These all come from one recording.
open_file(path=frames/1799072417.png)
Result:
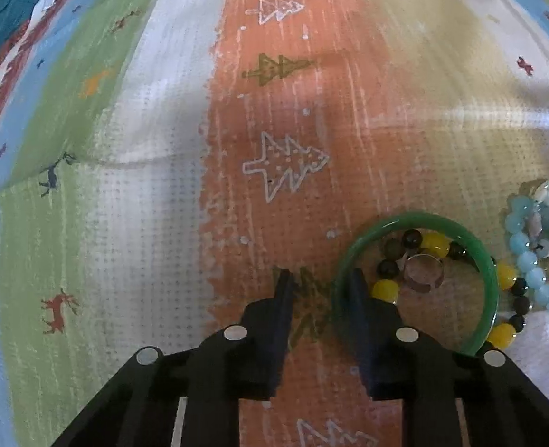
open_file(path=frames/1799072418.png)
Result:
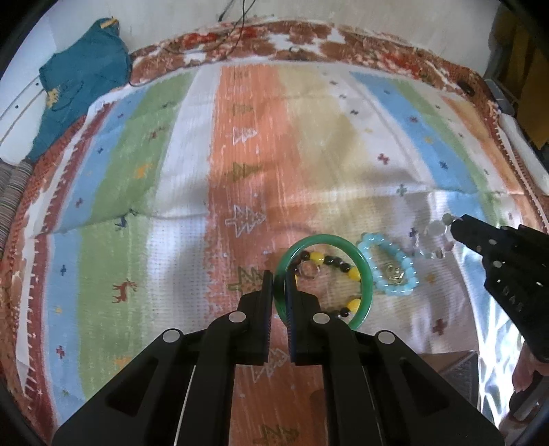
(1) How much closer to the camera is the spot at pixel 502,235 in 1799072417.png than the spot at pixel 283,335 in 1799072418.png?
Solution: 5.0 cm
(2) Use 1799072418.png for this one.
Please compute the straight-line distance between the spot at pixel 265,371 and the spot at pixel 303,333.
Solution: about 10.9 cm
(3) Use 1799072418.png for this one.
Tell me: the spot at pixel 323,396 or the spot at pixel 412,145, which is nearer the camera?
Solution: the spot at pixel 323,396
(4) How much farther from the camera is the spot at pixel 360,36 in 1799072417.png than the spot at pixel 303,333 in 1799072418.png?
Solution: 8.4 cm
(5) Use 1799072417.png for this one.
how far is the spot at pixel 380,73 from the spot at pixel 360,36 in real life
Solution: about 3.7 cm
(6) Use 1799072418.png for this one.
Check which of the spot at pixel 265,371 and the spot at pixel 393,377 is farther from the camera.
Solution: the spot at pixel 265,371
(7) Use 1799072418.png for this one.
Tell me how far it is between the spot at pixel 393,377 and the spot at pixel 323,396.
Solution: about 13.8 cm
